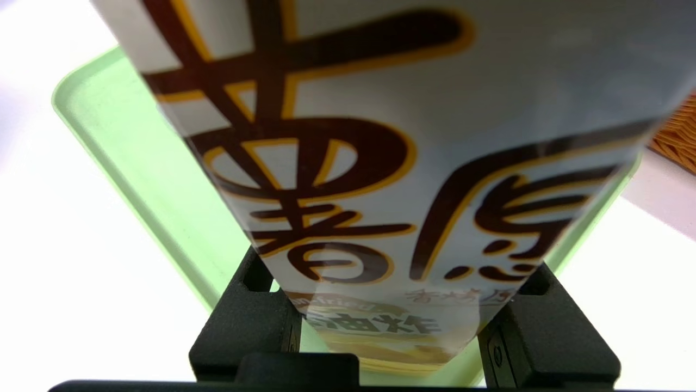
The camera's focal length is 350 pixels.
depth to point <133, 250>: 23 cm
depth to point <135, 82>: 30 cm
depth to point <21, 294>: 22 cm
